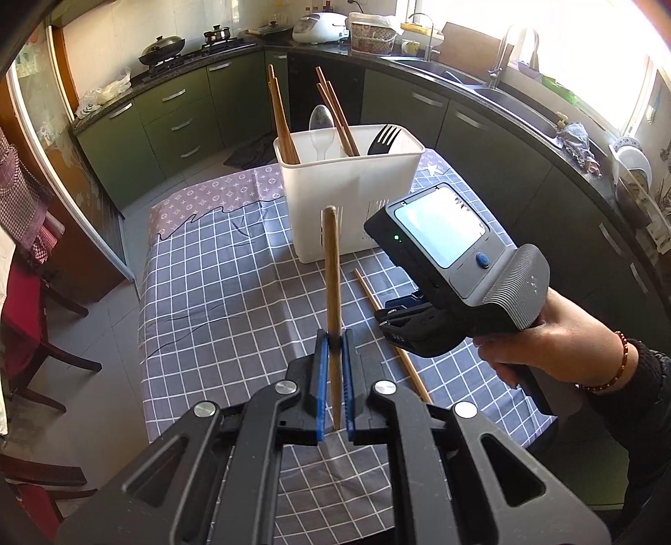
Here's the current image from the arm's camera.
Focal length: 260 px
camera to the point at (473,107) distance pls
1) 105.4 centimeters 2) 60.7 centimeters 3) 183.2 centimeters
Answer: 2
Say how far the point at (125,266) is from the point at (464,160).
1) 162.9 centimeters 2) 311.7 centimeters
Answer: 1
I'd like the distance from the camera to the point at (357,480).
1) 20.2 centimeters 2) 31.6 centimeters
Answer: 1
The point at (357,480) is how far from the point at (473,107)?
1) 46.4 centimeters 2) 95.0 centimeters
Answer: 2
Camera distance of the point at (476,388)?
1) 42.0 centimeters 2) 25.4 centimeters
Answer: 2
